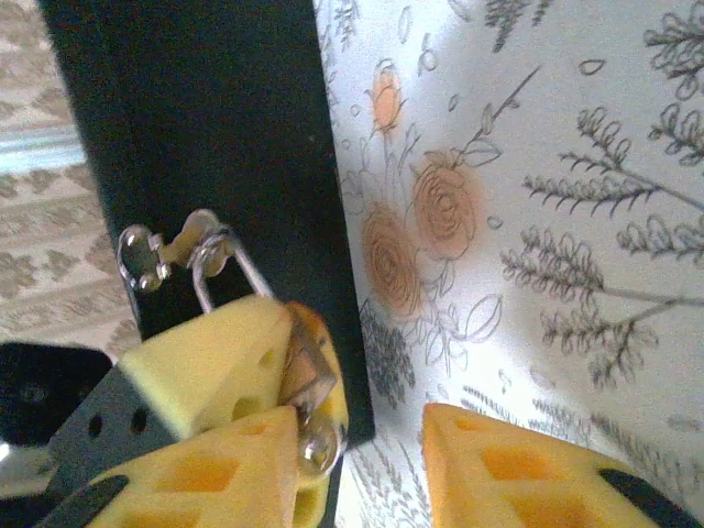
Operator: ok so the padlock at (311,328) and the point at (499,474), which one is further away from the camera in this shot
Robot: padlock at (311,328)
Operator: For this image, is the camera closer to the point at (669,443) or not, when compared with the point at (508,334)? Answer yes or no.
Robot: yes
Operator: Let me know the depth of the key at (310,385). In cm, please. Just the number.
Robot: 11.1
